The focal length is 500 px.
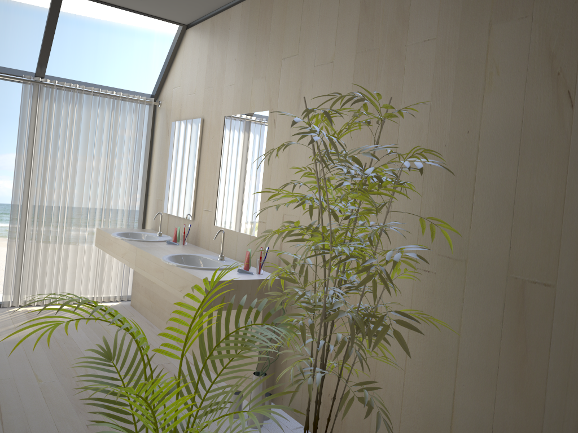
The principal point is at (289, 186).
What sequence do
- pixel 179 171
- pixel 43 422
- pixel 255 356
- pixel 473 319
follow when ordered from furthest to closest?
1. pixel 179 171
2. pixel 43 422
3. pixel 473 319
4. pixel 255 356

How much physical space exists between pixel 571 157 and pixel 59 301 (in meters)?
4.51

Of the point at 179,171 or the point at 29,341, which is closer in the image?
the point at 29,341

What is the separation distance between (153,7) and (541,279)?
3.72 meters

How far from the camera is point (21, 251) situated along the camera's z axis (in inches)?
177

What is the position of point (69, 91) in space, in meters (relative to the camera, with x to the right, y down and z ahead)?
(-2.04, -0.89, 4.63)

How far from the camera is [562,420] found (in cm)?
170

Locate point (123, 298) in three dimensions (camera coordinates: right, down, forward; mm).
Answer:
(-1671, 1135, 5057)

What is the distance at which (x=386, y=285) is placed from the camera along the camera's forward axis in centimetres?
160

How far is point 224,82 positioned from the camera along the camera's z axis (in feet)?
13.0

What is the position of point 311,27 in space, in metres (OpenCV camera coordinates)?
(0.14, -0.98, 3.07)

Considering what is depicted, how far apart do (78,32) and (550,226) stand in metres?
14.7

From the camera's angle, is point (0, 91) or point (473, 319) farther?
point (0, 91)

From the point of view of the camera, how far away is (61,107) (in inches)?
181

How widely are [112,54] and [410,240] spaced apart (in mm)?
13875

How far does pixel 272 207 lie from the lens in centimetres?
326

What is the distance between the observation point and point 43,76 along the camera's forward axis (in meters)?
4.59

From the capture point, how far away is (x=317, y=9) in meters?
3.03

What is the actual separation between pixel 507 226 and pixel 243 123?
220cm

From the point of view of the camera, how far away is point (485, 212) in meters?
2.00

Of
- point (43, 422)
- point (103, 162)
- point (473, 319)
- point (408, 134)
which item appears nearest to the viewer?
point (473, 319)

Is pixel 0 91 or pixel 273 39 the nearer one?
pixel 273 39

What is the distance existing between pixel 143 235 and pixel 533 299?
355cm
